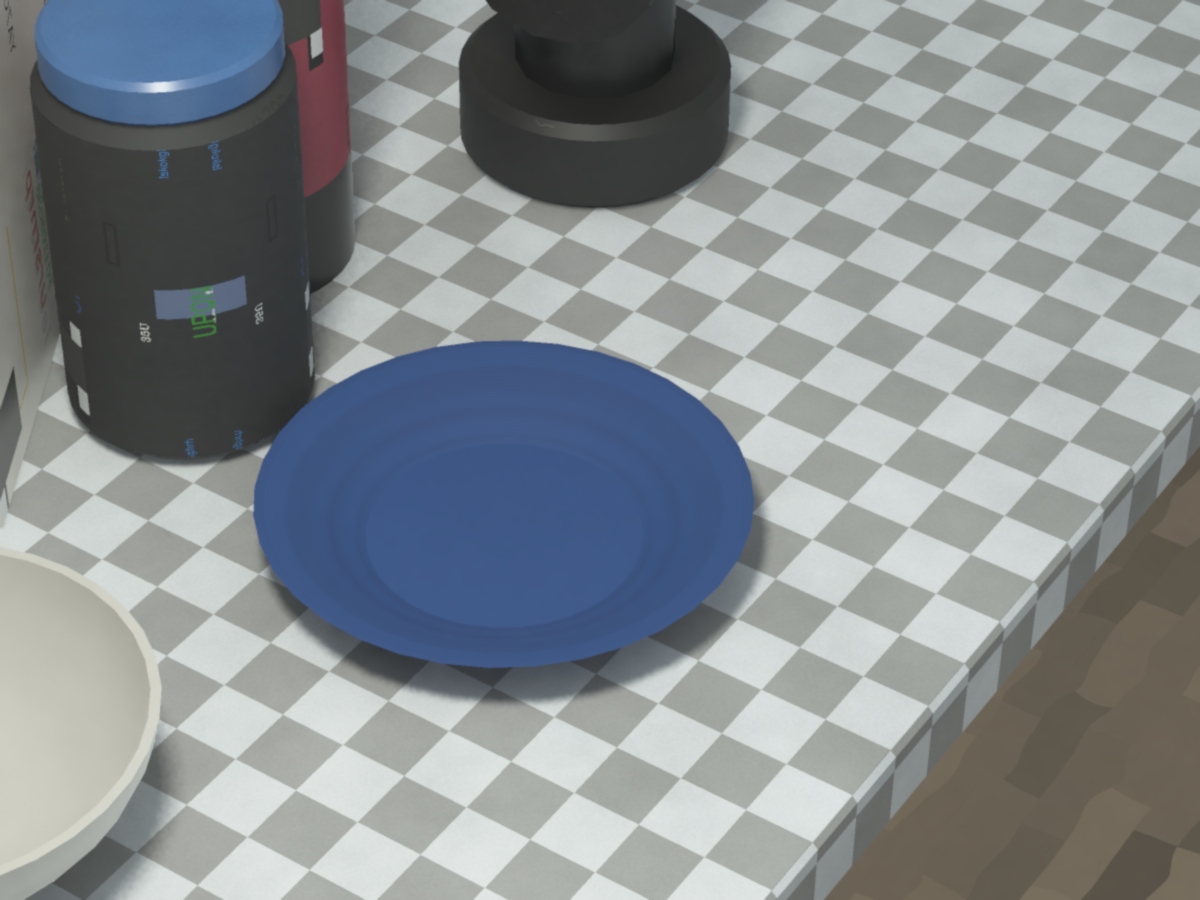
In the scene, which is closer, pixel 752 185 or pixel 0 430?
pixel 0 430

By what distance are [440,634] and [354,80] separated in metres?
0.31

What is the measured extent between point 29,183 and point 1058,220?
357mm

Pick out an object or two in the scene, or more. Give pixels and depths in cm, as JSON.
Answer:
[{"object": "plate", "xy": [503, 504], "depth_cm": 99.5}]

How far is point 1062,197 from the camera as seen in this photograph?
1131 millimetres

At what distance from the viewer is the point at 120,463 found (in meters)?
1.01

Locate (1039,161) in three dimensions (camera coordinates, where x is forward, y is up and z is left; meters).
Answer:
(1.148, 0.103, -0.157)

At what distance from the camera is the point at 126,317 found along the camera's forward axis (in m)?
0.97

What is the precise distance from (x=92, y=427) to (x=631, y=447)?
0.17 meters

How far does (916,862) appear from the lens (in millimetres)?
2161

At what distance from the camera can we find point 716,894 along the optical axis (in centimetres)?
87.8

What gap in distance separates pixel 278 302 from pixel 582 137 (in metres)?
0.16

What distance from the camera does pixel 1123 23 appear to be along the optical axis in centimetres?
121.9

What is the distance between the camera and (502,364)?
3.374 ft

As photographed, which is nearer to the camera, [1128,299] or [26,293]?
[26,293]

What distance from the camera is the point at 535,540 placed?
983mm

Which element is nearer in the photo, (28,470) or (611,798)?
(611,798)

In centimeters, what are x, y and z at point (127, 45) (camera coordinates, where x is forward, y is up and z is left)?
(93.9, 11.8, 13.8)
